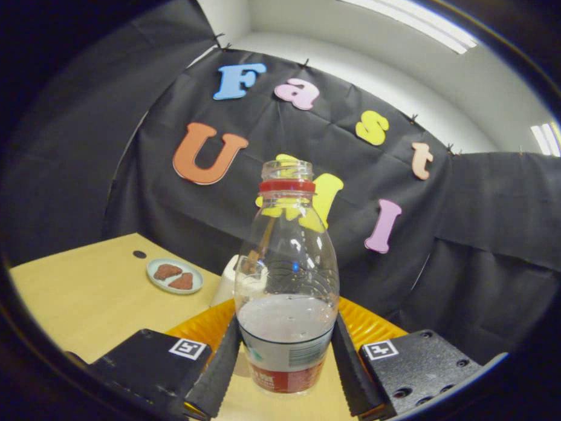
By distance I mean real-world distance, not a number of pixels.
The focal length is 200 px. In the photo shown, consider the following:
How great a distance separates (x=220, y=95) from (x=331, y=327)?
45.61 inches

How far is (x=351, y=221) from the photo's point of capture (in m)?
0.903

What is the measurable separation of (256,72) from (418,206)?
1.311m

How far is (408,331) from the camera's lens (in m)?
0.759

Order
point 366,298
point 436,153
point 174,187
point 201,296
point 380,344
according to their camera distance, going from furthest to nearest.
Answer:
point 436,153, point 366,298, point 174,187, point 201,296, point 380,344

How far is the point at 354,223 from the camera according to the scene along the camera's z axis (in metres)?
0.903

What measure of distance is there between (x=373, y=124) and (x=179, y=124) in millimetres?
1049

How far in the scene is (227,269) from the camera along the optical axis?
1.713 feet

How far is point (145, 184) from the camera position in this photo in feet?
2.547

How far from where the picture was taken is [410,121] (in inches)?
39.65

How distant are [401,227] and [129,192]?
1442mm

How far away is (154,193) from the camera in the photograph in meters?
0.791

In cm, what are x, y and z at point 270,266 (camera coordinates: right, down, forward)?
(-0.5, 3.1, 9.2)

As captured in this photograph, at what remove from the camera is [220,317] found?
0.334 feet

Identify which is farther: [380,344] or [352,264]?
[352,264]

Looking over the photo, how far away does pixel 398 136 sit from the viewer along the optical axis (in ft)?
3.223

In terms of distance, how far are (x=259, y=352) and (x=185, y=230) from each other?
0.825 m

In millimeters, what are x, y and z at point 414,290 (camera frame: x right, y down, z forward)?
(815, 549, 910)

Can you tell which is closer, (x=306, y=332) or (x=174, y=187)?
(x=306, y=332)

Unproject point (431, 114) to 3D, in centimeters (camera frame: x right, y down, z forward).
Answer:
(118.4, -90.8, 104.6)

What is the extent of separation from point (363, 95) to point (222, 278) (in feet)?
4.350

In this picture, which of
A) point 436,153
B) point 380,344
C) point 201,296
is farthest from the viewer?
point 436,153

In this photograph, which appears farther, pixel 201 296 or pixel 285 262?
pixel 201 296
